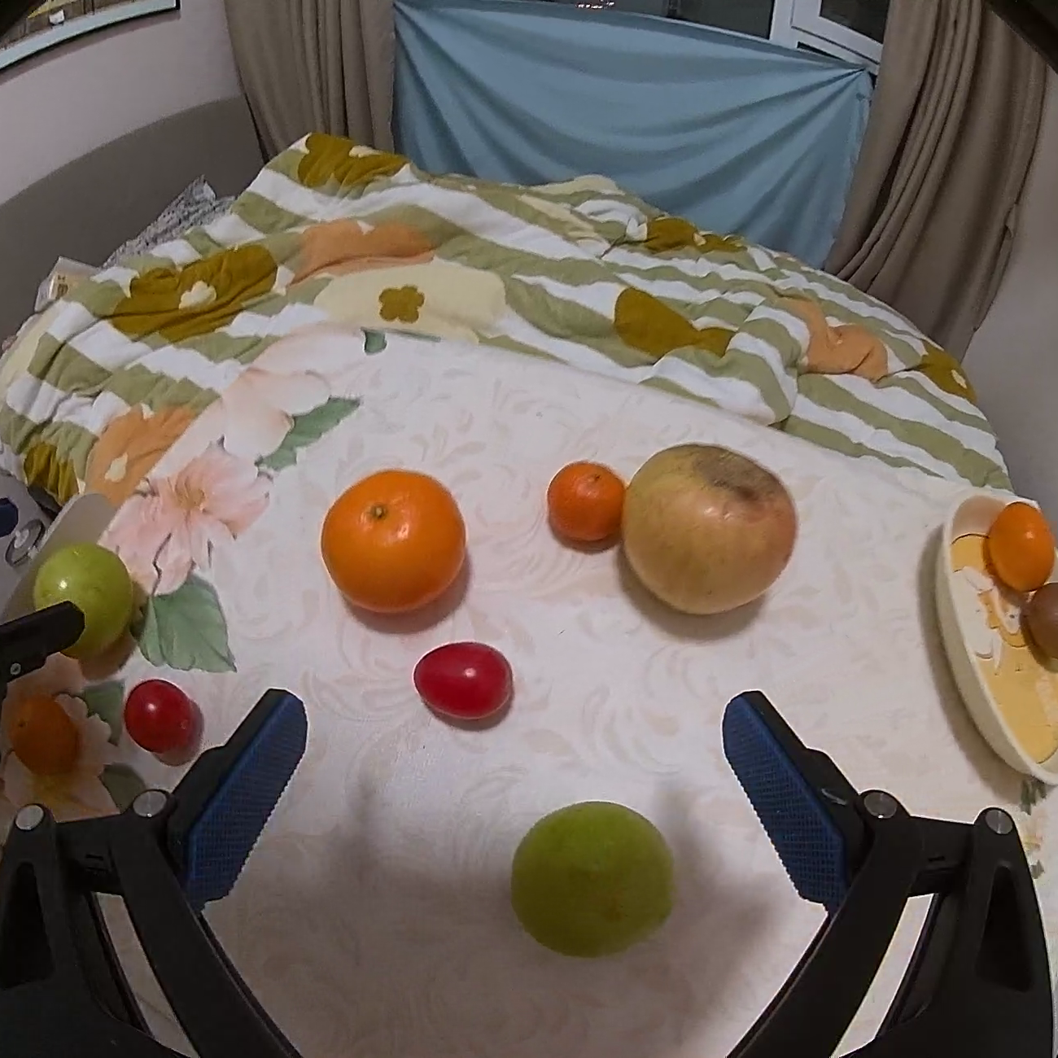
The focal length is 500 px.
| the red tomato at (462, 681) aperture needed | 3.5cm. |
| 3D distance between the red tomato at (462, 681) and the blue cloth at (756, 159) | 150.6cm. |
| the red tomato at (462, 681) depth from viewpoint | 16.7cm. |
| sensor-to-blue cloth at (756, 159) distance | 90.9cm. |
